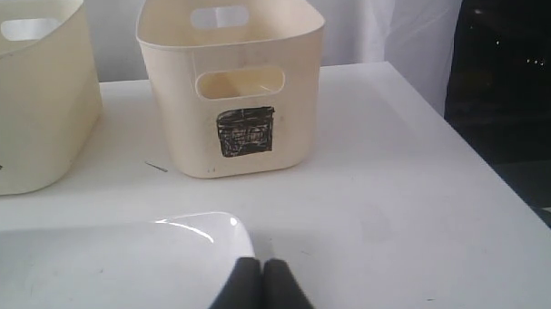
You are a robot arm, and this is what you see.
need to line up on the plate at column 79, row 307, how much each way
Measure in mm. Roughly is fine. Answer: left 131 mm, down 140 mm
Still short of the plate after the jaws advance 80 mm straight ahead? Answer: yep
